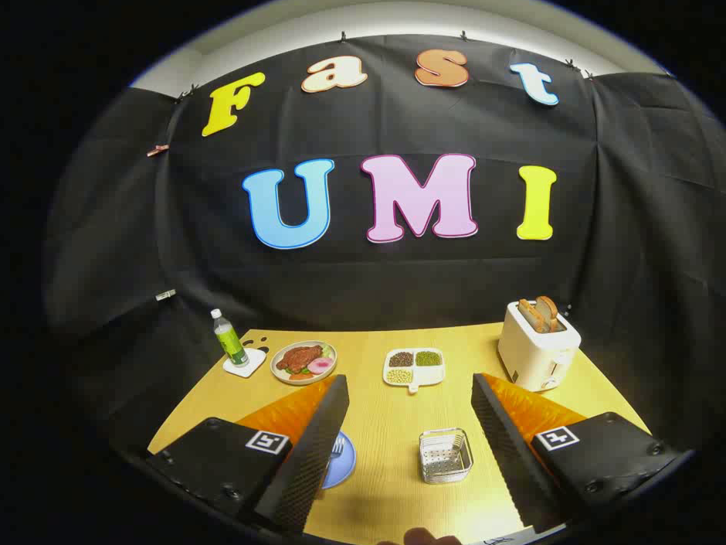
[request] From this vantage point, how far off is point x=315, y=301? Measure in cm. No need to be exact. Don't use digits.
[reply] ninety centimetres
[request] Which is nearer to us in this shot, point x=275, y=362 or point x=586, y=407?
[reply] point x=586, y=407
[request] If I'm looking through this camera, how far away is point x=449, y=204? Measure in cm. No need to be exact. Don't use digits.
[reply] seventy-three centimetres
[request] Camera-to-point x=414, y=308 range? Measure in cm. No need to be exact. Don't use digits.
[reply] eighty-six centimetres
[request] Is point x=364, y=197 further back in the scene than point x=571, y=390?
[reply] yes
